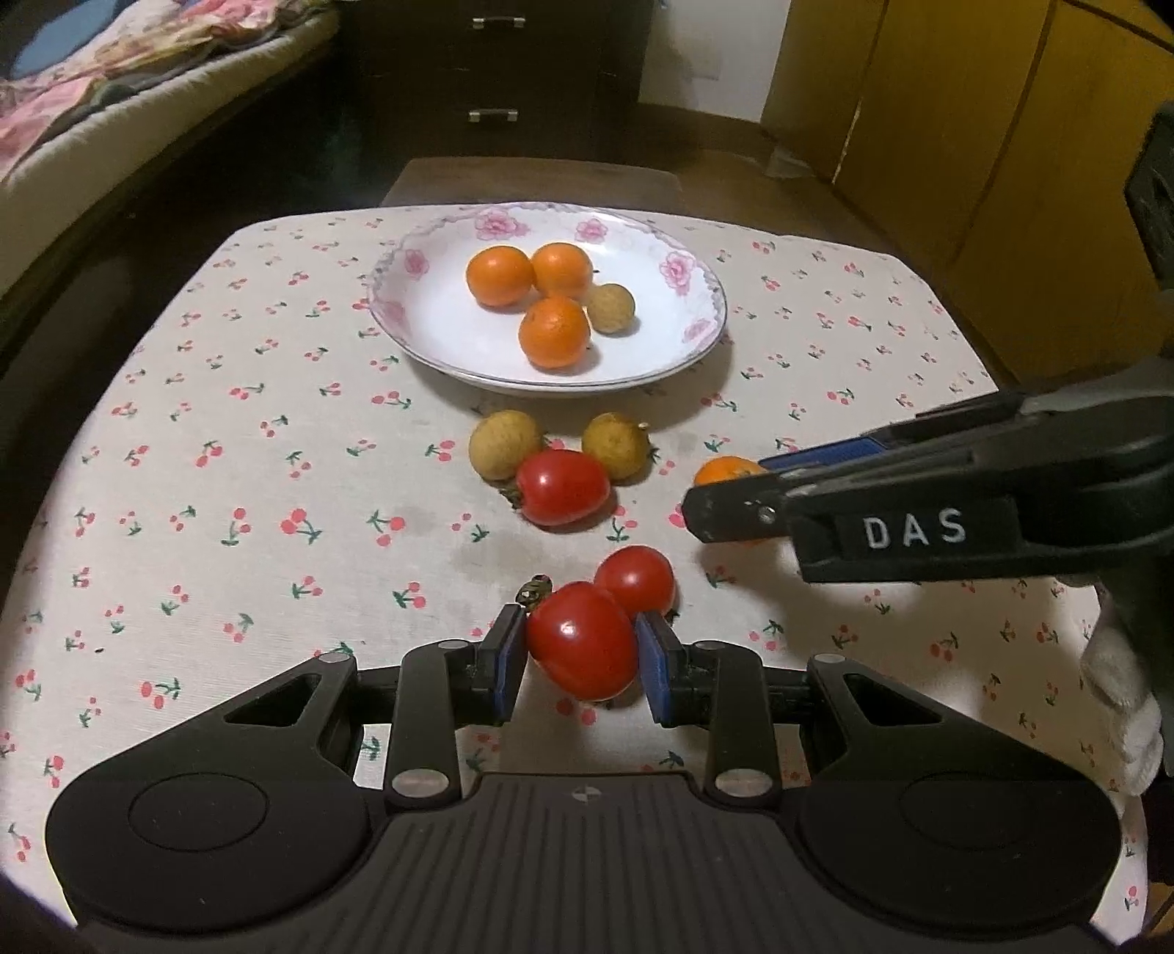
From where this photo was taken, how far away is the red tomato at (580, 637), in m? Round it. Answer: About 0.14 meters.
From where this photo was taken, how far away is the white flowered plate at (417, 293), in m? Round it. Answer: About 0.28 meters.
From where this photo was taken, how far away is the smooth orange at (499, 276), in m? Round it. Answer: About 0.27 meters.
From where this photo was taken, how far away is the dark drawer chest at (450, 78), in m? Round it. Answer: About 0.78 meters.
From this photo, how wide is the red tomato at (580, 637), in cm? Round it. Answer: About 3 centimeters.
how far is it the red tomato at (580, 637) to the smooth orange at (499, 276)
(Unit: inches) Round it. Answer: About 8 inches.
